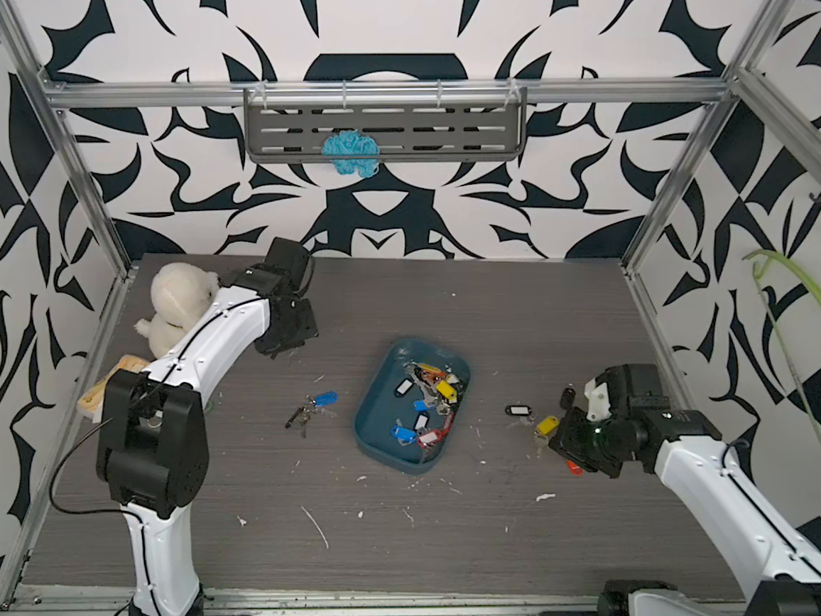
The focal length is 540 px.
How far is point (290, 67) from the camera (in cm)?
92.4
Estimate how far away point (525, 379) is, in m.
1.02
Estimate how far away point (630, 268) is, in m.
1.26
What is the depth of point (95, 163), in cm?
105.3
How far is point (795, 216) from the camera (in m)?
0.82
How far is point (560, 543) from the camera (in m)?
0.85
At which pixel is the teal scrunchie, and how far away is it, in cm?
(354, 153), 92.4 cm
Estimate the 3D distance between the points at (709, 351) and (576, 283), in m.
0.31
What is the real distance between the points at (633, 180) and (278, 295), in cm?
84.7
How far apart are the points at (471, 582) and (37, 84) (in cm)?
106.9
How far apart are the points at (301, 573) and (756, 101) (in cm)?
103.1
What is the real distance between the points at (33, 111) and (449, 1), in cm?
72.9
